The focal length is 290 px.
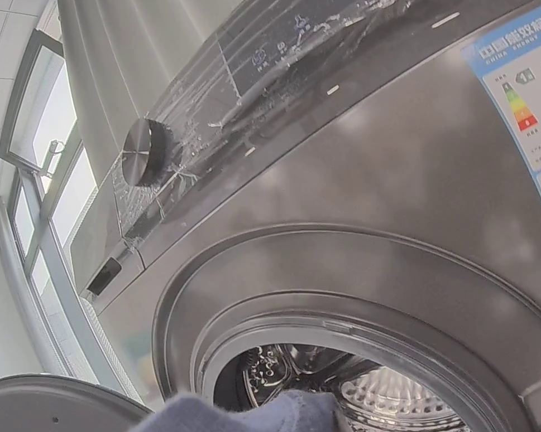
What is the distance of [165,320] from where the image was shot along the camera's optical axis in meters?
0.29

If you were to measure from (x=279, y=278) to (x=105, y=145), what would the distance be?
1276 mm

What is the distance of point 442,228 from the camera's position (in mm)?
138

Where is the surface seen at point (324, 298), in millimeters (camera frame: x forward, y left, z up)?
(193, -37, -57)

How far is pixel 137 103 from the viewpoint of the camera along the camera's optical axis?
1.05m

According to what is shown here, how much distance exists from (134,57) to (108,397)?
1.19 metres

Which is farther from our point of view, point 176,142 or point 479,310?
point 176,142

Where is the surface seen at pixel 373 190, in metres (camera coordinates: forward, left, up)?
(0.155, -0.057, 0.015)

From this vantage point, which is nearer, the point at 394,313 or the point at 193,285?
the point at 394,313

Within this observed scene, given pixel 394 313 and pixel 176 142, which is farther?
pixel 176 142

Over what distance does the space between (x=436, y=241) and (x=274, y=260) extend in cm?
11.1

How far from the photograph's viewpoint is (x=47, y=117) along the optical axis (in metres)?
2.09

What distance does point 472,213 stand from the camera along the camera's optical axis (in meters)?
0.13

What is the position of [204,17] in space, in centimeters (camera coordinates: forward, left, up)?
(85.3, 22.6, 65.0)

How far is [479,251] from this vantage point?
0.13 m

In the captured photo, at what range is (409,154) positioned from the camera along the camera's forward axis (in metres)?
0.14

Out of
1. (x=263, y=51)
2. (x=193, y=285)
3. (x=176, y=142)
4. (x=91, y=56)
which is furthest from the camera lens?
(x=91, y=56)

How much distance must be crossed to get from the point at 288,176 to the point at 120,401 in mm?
349

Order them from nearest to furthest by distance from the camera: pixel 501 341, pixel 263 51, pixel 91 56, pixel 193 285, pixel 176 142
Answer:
1. pixel 501 341
2. pixel 263 51
3. pixel 176 142
4. pixel 193 285
5. pixel 91 56

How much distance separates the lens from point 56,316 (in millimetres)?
2569

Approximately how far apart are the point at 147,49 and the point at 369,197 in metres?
1.19

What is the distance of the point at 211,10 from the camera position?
0.84m

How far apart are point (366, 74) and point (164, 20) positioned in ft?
3.70
